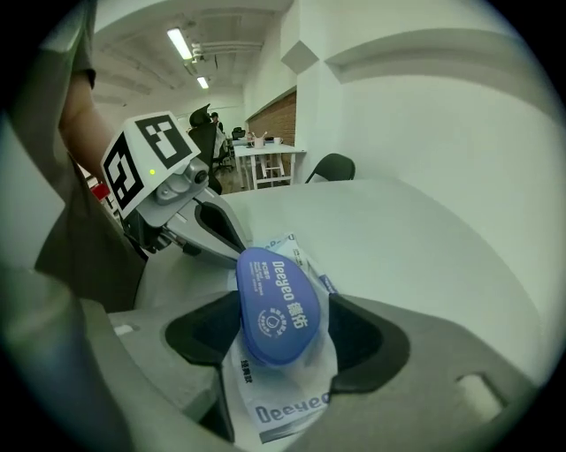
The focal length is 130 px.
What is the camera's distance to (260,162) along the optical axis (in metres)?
1.153

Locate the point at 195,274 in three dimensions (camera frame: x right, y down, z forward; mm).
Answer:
(-126, 68, 161)

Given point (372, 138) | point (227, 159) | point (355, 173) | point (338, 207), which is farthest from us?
point (227, 159)

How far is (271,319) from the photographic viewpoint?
0.301ft

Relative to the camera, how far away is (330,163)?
0.814 metres

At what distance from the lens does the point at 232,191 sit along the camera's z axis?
2194mm

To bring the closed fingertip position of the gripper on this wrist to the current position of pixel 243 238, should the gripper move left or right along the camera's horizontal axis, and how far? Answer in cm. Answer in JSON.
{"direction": "left", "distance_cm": 5.0}

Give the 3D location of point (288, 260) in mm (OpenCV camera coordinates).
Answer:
(4, 35, 134)

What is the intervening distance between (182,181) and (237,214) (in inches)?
6.38

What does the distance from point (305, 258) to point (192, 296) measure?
0.152 meters

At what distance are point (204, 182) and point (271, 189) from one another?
247 millimetres

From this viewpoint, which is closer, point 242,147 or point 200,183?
point 200,183

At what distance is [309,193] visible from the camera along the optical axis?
1.191 feet

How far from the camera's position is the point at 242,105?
12.086ft

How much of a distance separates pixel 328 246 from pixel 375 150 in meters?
0.816

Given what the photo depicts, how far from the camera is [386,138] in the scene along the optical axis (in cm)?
55.4

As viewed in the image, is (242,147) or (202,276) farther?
(242,147)

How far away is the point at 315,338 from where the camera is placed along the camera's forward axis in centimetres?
9.7

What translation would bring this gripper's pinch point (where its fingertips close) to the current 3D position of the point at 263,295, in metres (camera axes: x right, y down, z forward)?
(-0.011, 0.008, 0.002)

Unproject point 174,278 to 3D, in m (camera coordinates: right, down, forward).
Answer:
(-0.158, 0.075, 0.152)

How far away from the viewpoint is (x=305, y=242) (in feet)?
0.715

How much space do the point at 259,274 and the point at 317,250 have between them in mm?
108

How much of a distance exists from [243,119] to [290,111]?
3838 mm

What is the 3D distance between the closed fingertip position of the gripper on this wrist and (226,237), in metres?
0.106

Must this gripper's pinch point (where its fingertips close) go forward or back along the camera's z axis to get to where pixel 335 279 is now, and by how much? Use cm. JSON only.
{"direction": "forward", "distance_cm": 5.8}

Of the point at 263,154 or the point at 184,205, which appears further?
the point at 263,154

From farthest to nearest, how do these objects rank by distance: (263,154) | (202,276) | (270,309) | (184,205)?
(263,154) → (202,276) → (184,205) → (270,309)
